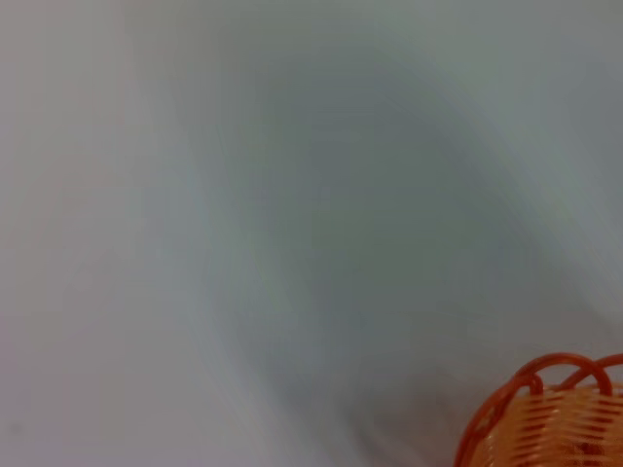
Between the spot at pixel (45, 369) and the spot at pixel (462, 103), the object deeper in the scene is the spot at pixel (462, 103).
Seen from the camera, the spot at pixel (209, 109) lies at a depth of 9.7 inches.
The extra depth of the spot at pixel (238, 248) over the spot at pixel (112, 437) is 1.2 inches.
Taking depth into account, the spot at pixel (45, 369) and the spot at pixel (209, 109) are 4.6 inches apart.
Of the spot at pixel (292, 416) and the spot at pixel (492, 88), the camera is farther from the spot at pixel (492, 88).
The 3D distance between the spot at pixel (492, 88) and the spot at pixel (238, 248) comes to 5.7 inches.
